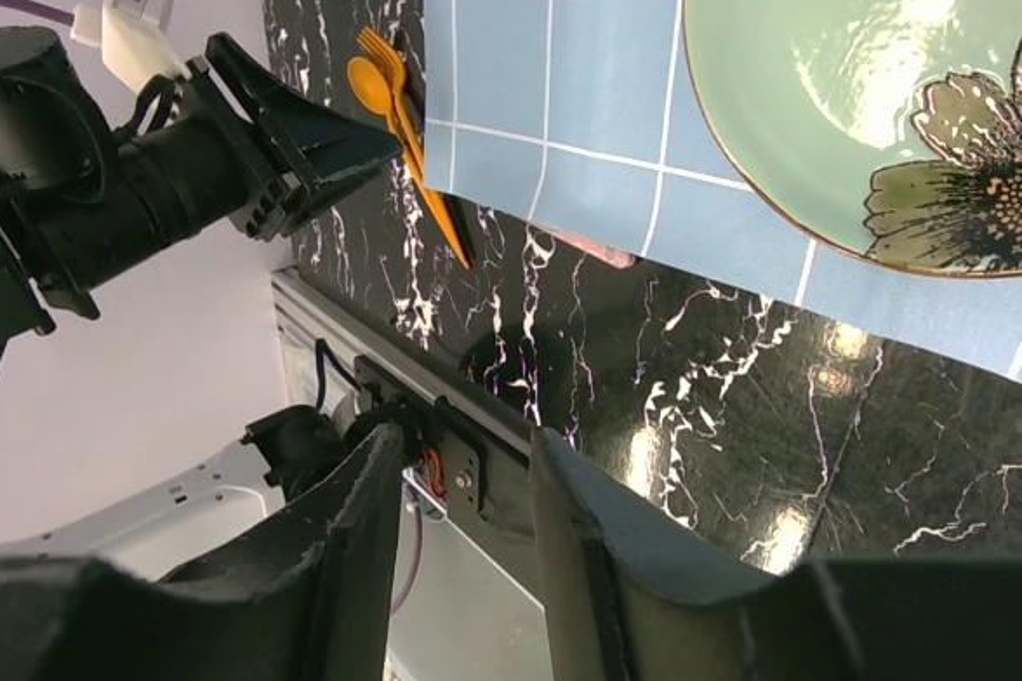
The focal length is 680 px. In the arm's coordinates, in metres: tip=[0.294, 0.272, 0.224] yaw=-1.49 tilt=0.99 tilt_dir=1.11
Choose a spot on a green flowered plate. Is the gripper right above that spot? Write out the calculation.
Green flowered plate: at (854, 47)
Where the gripper would land: (868, 272)
Error right in the picture ≈ -0.027 m
Error up in the picture ≈ 0.076 m
Picture right, in the arm's axes = (cos(yaw), sin(yaw)) = (cos(-1.49), sin(-1.49)) = (0.081, -0.997)
Picture up, in the arm's axes = (-sin(yaw), cos(yaw)) = (0.997, 0.081)
Move = error right · picture right + error up · picture up = -0.027 · (0.081, -0.997) + 0.076 · (0.997, 0.081) = (0.074, 0.033) m
New position = tip + move = (0.294, 0.272) + (0.074, 0.033) = (0.368, 0.305) m
Distance to move = √(0.074² + 0.033²) = 0.081 m
Lined up (within 0.02 m)? 0.081 ≥ 0.02, so no
